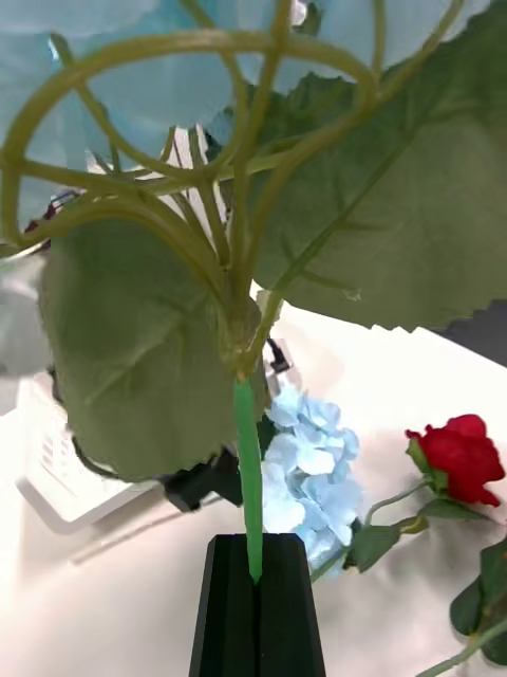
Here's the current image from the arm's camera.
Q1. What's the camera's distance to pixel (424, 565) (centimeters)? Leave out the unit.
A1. 37.1

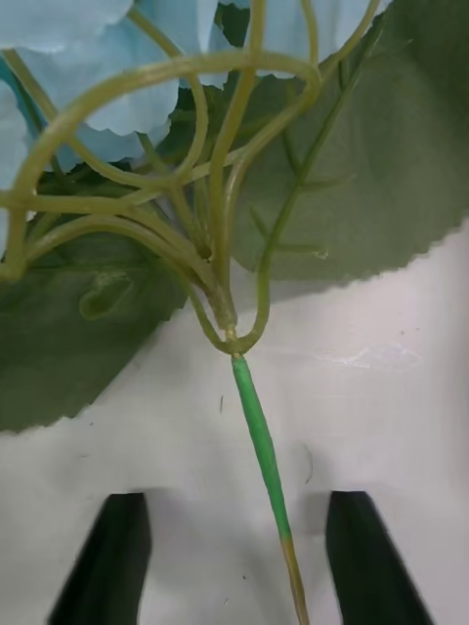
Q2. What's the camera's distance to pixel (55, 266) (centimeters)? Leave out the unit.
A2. 9.7

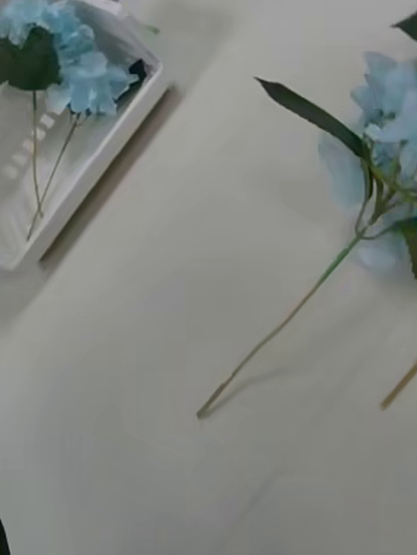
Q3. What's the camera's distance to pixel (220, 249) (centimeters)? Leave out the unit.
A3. 53.8

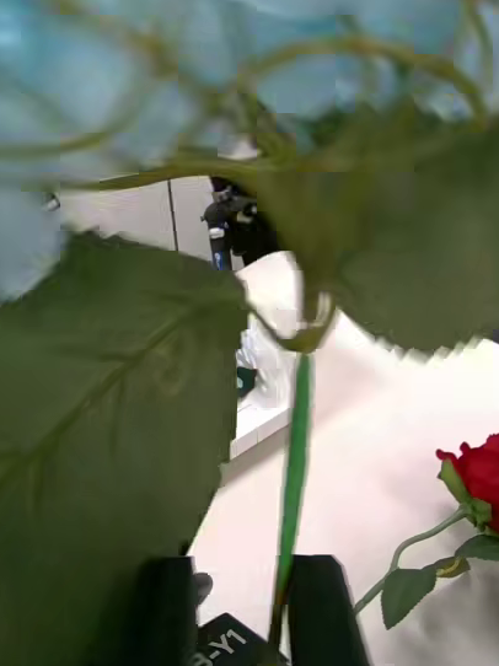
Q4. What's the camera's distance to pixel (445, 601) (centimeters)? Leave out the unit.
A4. 37.3

